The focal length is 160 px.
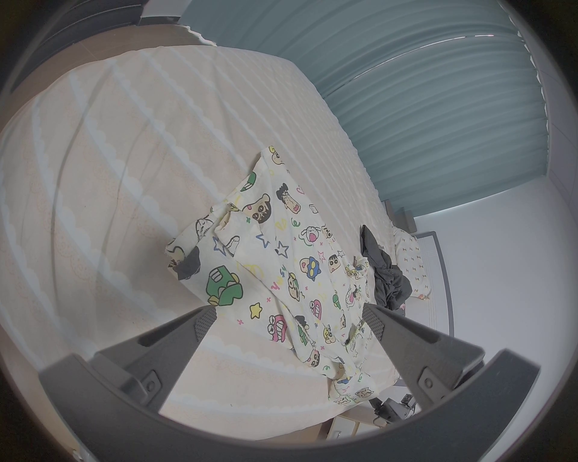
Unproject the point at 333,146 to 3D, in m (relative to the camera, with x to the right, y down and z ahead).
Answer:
(0.206, -0.386, 0.639)

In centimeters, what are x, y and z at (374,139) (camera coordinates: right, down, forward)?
(76.4, -81.1, 114.8)

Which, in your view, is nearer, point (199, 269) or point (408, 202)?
point (199, 269)

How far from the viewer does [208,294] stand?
5.65 inches

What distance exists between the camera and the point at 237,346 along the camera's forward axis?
15.8 cm

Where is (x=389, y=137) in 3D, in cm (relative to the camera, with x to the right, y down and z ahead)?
(88.6, -82.0, 108.0)

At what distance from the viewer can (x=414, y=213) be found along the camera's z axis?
1.635m

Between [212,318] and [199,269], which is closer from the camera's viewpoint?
[212,318]

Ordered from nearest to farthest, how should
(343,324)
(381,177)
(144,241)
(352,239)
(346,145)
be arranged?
(144,241) < (343,324) < (352,239) < (346,145) < (381,177)

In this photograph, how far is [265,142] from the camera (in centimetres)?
30.0

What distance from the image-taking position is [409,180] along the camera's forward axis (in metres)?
1.329

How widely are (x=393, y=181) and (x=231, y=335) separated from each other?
5.995 feet

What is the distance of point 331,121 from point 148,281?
1036 millimetres

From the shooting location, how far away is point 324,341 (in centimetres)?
26.0

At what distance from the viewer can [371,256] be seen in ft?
1.759

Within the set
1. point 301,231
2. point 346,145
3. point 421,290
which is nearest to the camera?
point 301,231

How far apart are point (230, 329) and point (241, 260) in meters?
0.085

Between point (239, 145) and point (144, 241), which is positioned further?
point (239, 145)

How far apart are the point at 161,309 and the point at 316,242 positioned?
288 millimetres

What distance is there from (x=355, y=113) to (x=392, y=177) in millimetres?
739

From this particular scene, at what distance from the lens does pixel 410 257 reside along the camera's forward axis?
1197mm

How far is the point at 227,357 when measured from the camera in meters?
0.145

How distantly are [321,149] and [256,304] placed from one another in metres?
0.536
